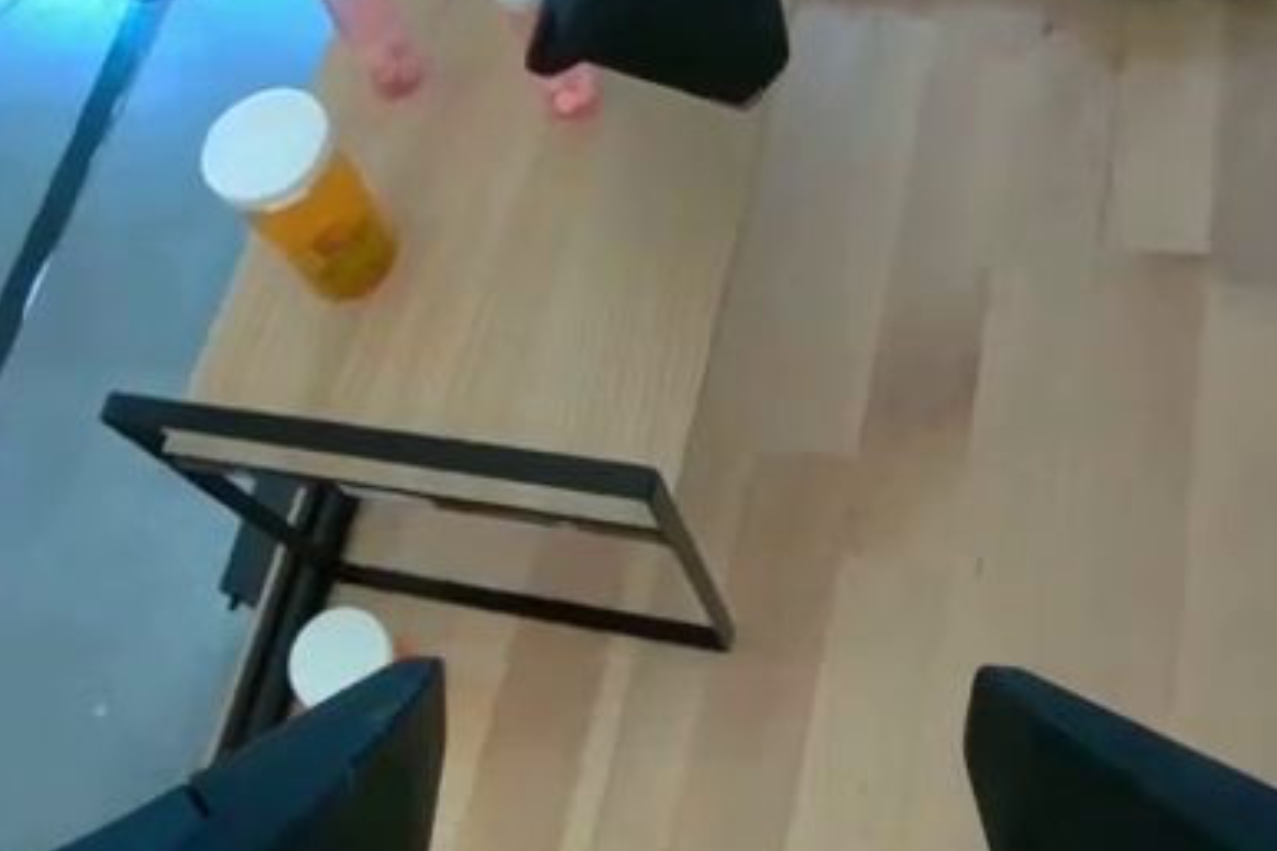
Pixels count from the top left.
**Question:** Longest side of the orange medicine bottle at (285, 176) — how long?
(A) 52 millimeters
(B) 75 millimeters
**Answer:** B

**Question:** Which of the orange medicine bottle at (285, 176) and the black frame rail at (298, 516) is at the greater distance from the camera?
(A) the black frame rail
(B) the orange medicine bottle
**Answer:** A

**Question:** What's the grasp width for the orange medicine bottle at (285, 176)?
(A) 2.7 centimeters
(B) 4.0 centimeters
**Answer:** B

